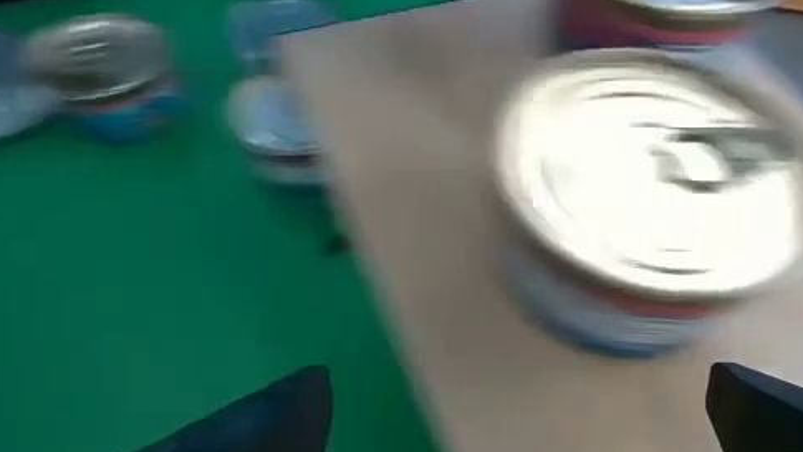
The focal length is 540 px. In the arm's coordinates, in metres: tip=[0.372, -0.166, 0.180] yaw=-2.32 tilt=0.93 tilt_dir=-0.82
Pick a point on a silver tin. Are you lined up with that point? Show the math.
Silver tin: pixel (96, 55)
Where the gripper would land if lowered vertically: (505, 445)
Gap right in the picture ~ -0.254 m
Gap up in the picture ~ 0.282 m
Picture right, in the arm's axes = (cos(yaw), sin(yaw)) = (cos(-2.32), sin(-2.32)) = (-0.681, -0.732)
Picture up, in the arm's axes = (-sin(yaw), cos(yaw)) = (0.732, -0.681)
Move = gap right * picture right + gap up * picture up = -0.254 * (-0.681, -0.732) + 0.282 * (0.732, -0.681) = (0.379, -0.006) m
Target = tip + move = (0.372, -0.166) + (0.379, -0.006) = (0.751, -0.172) m
Length of the move = sqrt(0.379**2 + (-0.006)**2) = 0.379 m
Lined up (within 0.02 m)? 0.379 >= 0.02, so no
